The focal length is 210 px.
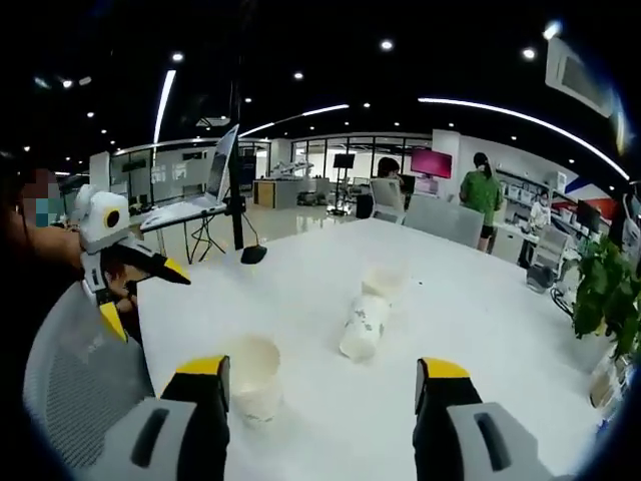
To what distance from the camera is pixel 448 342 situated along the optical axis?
320 mm

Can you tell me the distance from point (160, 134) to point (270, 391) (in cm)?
688.0

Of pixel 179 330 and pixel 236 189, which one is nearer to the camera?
pixel 179 330

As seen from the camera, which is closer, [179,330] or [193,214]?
[179,330]

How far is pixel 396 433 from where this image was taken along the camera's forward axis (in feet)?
0.575

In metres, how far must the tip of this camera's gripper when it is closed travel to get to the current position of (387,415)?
0.175

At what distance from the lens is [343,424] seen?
193 mm

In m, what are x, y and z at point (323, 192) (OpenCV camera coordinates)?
(0.049, -1.743, 5.434)

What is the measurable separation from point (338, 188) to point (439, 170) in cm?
286.2

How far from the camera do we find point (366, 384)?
0.251m

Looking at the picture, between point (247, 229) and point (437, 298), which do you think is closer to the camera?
point (437, 298)

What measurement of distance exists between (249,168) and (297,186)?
1.705 m

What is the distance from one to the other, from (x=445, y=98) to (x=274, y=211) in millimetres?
4355

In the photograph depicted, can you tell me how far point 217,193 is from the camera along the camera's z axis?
54.9 cm

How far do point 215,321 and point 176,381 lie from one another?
322 mm

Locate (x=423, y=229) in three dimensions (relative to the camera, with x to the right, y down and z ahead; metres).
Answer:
(0.562, -0.157, 1.064)

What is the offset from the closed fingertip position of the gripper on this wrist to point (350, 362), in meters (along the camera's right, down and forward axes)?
(0.032, 0.101, 0.162)

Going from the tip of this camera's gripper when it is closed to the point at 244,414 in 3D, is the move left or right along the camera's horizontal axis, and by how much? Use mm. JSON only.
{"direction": "left", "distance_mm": 90}

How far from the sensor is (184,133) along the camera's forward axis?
4.317m

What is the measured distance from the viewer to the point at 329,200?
216.73 inches

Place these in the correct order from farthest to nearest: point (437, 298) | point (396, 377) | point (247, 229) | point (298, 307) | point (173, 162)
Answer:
point (173, 162) > point (247, 229) > point (437, 298) > point (298, 307) > point (396, 377)

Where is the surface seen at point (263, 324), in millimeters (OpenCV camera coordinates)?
(-102, 118, 356)

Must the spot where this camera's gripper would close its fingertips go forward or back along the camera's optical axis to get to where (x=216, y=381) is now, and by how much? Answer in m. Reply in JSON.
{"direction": "back", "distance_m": 0.055}

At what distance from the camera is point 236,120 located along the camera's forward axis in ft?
1.910

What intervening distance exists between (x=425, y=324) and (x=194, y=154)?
6742 mm

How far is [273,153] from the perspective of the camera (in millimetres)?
5507

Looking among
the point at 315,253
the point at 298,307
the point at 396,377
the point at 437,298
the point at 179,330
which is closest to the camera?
the point at 396,377
